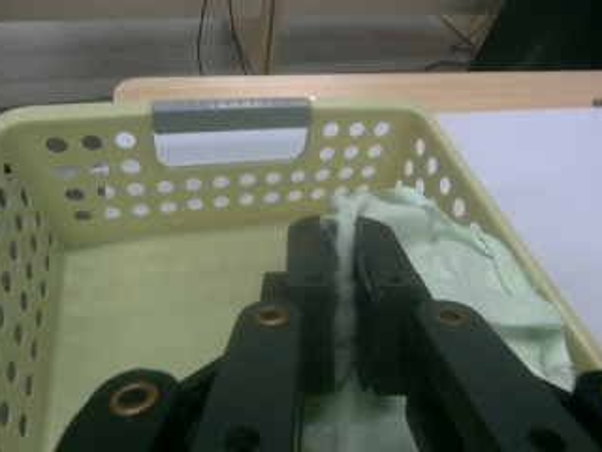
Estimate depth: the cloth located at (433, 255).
approximately 11.6 centimetres

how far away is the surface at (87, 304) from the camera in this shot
approximately 20.9 centimetres

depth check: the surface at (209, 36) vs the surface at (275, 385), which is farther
the surface at (209, 36)

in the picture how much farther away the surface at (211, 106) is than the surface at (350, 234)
approximately 10.0 centimetres

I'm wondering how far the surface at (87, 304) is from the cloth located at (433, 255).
approximately 17.8 centimetres

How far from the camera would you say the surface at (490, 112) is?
approximately 39.7 centimetres

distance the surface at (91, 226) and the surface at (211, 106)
approximately 9.7 centimetres

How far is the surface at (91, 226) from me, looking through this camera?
approximately 22.4 centimetres

